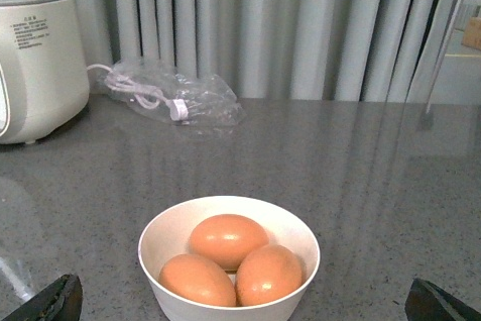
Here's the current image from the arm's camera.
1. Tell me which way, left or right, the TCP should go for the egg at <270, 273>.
Right, judging by the image.
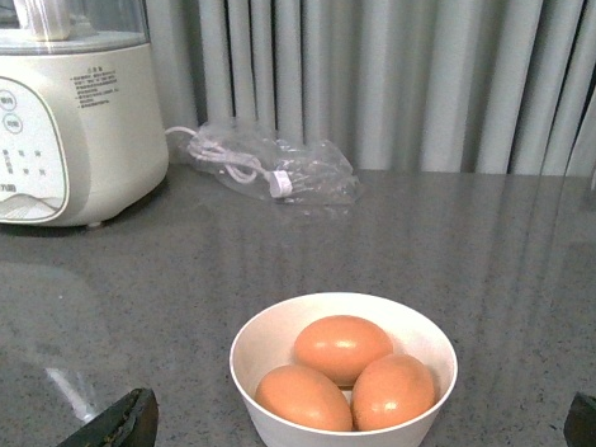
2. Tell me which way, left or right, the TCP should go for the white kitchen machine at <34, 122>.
Left, judging by the image.
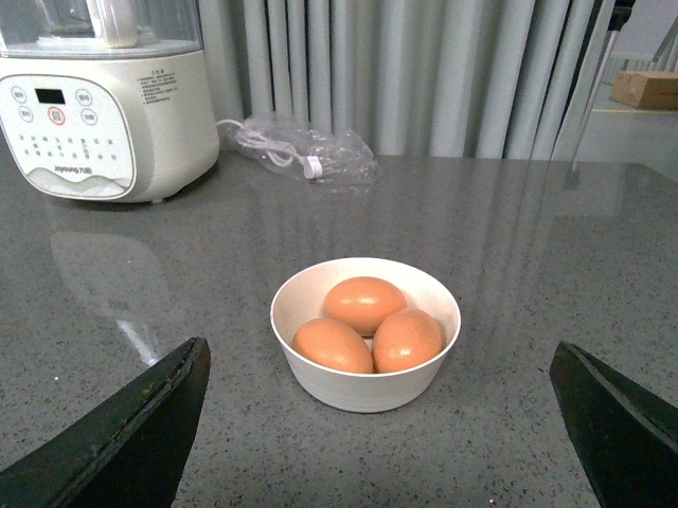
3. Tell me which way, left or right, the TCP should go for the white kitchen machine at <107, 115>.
Left, judging by the image.
